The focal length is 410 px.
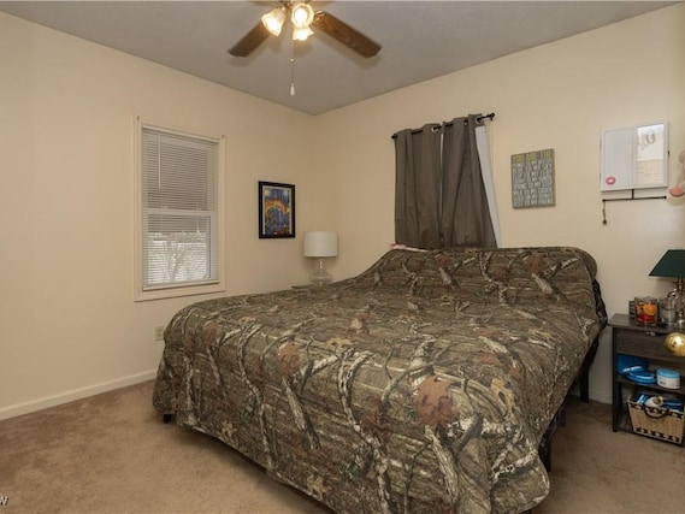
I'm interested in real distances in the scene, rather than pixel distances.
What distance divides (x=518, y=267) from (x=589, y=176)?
814mm

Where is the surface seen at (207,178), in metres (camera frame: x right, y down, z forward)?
(-1.20, -0.70, 3.56)

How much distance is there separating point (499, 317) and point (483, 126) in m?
1.84

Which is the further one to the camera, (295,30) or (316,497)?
(295,30)

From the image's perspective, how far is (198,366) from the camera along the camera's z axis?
208cm

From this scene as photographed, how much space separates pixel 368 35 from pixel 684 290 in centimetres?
255

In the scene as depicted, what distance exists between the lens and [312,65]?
3.29 meters

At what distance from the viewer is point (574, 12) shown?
265 cm

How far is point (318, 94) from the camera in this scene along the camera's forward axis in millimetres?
3917

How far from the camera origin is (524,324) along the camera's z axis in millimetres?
1937

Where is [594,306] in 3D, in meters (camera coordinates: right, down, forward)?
(1.52, 0.30, 2.52)

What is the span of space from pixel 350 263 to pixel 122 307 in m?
2.20

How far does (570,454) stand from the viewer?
210cm

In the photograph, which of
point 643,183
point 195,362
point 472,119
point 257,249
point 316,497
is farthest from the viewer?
point 257,249

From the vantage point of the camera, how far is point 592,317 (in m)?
2.38

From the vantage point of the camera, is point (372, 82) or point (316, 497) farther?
point (372, 82)

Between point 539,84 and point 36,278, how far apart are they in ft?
12.5

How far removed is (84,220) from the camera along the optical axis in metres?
2.81

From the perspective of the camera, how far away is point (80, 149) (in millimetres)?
2772

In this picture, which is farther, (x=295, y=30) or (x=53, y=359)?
(x=53, y=359)

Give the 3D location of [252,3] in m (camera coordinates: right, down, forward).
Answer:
(-0.54, -1.52, 2.41)

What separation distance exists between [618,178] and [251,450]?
2785 millimetres

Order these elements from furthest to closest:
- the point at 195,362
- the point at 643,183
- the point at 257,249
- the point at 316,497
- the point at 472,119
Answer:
the point at 257,249, the point at 472,119, the point at 643,183, the point at 195,362, the point at 316,497
